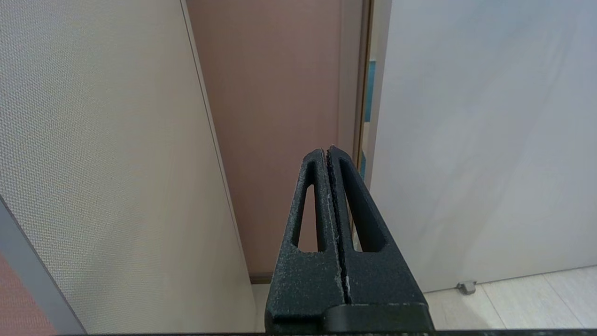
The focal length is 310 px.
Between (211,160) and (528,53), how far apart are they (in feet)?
1.852

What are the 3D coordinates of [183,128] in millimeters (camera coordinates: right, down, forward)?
(-161, -55, 429)

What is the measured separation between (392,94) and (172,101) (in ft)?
1.145

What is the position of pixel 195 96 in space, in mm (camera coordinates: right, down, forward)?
(-166, -116, 493)

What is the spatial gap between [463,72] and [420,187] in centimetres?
23.9

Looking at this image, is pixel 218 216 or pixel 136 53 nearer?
pixel 136 53

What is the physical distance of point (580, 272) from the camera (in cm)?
86.8

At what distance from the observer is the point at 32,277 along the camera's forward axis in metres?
0.183

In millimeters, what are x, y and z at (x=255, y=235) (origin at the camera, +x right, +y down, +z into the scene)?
(-121, 192, 862)

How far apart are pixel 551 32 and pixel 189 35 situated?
0.573 metres

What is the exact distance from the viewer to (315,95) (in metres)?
0.638

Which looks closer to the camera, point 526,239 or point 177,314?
point 177,314

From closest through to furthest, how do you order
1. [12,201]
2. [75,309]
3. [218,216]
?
[12,201] → [75,309] → [218,216]

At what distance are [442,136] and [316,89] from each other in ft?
0.856

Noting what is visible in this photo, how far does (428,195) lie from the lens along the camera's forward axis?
647 mm

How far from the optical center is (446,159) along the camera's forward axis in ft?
1.956

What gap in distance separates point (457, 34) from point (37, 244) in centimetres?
55.5

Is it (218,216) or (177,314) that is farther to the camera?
(218,216)

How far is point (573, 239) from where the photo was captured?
2.571 feet

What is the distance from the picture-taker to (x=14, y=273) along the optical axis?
182 mm

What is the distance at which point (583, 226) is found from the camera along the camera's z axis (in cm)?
75.2

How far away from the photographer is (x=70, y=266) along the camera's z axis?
20.1cm

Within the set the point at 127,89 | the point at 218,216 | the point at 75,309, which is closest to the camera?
the point at 75,309
